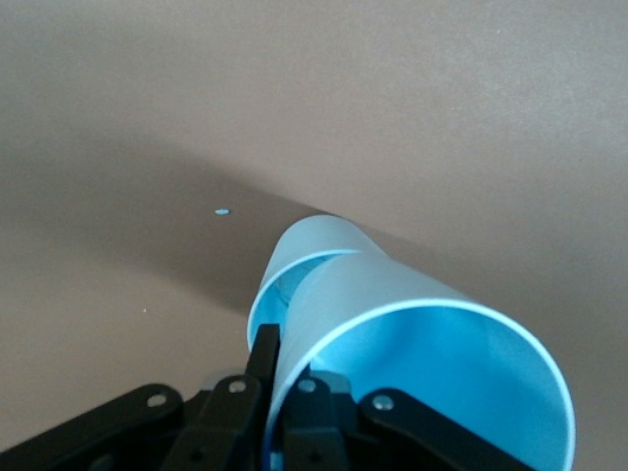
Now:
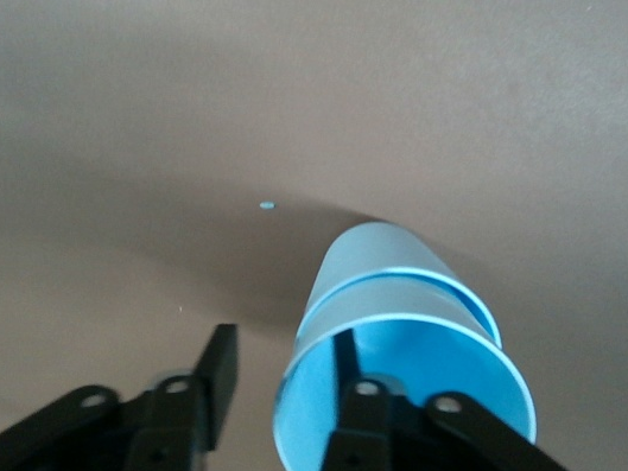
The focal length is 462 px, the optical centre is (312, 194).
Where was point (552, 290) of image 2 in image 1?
[479, 276]
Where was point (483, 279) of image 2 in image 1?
[419, 269]
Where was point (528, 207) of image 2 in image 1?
[455, 204]
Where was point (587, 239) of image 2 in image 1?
[506, 230]
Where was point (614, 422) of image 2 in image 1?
hidden
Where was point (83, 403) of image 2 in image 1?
on the gripper
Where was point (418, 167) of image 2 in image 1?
[357, 173]
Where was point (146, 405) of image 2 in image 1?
on the gripper
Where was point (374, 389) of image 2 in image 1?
on the gripper
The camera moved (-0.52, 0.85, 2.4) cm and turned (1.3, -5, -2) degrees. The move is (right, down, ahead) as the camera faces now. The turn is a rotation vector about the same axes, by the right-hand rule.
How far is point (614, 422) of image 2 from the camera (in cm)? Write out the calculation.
Match in image 1: hidden, so can't triangulate
Depth by eye ≈ 26.4 cm
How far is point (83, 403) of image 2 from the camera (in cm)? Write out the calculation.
Match in image 1: it moves with the camera, so can't triangulate
Depth by eye ≈ 10.8 cm
